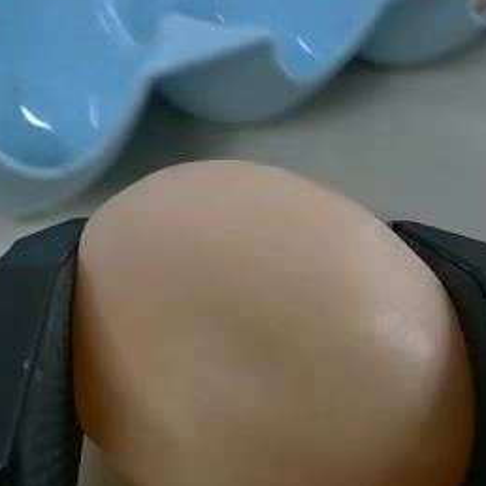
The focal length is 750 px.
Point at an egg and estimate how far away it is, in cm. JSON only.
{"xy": [272, 364], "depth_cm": 7.3}
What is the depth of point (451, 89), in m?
0.175
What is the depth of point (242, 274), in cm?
7.7
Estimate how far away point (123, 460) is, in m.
0.078
